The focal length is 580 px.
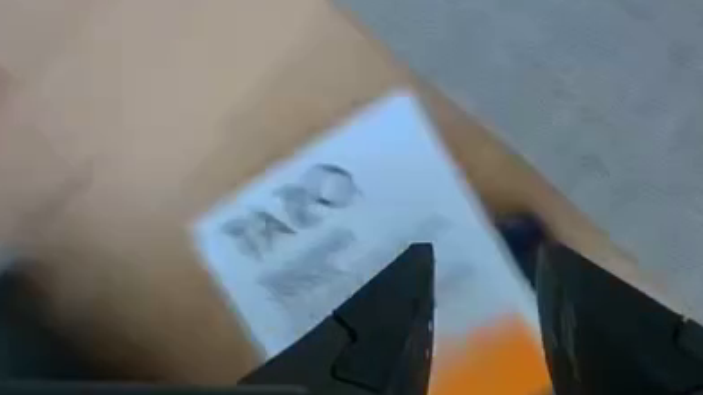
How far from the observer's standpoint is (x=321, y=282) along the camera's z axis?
0.153m

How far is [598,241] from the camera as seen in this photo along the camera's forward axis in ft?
0.479

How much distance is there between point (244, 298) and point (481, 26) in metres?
0.092

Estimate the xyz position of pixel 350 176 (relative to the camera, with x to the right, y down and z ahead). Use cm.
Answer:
(0.0, -0.5, 14.6)

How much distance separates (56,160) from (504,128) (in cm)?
11.5

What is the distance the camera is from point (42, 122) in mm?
156

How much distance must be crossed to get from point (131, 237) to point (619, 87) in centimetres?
13.1

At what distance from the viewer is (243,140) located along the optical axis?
151mm

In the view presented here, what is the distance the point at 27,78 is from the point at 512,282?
0.436 ft

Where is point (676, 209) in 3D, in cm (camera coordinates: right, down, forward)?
(8.4, 0.3, 14.1)

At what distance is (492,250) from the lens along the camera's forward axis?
14.5cm

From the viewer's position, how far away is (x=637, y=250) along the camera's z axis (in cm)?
14.5

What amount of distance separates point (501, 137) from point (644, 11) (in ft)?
0.150

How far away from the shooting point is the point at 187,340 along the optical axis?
166 mm

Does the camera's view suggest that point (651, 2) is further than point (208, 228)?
No

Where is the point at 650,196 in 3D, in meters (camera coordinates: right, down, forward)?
(0.076, 0.000, 0.141)

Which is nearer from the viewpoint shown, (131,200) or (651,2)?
(651,2)

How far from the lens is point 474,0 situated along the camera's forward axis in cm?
13.5

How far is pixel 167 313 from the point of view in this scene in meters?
0.165

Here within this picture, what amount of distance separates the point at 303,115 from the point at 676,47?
0.094 meters

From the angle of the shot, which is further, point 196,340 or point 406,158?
point 196,340
